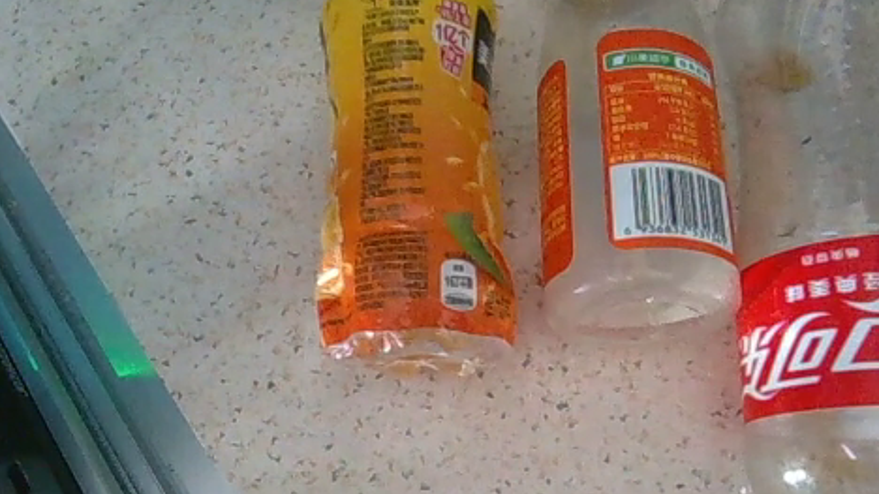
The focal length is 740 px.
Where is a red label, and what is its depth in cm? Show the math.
Position in the image: (863, 322)
Opposite edges: (863, 238), (870, 405)
Apparent size = √((870 - 863)² + (405 - 238)²) = 167 px
Actual size ≈ 4.4 cm
Depth = focal length × actual size / apparent size = 740 × 4.4 / 167 = 19.5 cm
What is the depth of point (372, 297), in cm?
22.2
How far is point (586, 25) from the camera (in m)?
0.236
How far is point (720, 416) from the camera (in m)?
0.245
